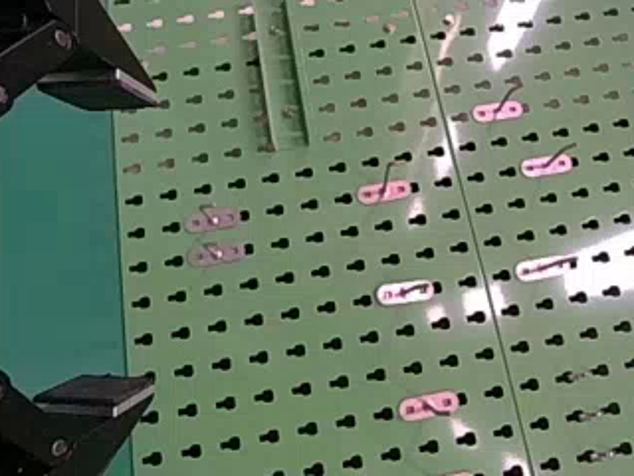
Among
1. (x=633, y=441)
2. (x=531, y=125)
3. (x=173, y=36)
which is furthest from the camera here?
(x=173, y=36)

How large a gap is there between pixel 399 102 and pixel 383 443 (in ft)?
1.529

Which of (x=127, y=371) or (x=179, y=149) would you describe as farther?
(x=179, y=149)

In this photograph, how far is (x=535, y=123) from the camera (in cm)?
60.5

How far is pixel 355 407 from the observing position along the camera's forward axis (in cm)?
52.1

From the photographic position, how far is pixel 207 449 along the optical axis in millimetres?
518

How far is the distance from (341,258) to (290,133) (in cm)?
20.0

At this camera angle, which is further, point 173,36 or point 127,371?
point 173,36

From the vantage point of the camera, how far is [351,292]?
1.819ft

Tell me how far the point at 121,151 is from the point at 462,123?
0.489m

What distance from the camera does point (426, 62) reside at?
640 mm

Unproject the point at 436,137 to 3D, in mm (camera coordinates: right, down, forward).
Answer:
(174, -145, 607)

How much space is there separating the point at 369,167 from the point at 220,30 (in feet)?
1.040

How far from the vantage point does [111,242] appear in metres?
0.562

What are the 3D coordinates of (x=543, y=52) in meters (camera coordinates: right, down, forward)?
(0.351, -0.287, 0.634)

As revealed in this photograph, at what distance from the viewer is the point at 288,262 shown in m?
0.570

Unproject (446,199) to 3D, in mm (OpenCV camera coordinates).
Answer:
(181, -53, 581)

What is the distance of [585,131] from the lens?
599 mm

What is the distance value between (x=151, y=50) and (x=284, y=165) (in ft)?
0.913

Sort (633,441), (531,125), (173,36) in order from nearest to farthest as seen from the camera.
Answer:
(633,441) → (531,125) → (173,36)

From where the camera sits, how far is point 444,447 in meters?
0.505

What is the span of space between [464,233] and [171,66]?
0.494m

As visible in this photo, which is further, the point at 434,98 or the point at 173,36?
the point at 173,36
